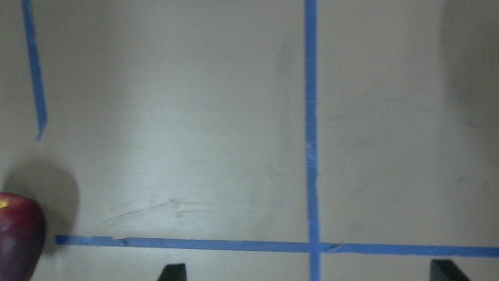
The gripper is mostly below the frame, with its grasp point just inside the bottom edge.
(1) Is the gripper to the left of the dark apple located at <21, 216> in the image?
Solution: no
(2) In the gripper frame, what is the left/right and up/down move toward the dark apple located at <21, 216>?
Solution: left by 24.3 centimeters / down by 4.6 centimeters
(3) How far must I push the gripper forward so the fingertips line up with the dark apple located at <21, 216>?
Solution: around 19.5 centimeters
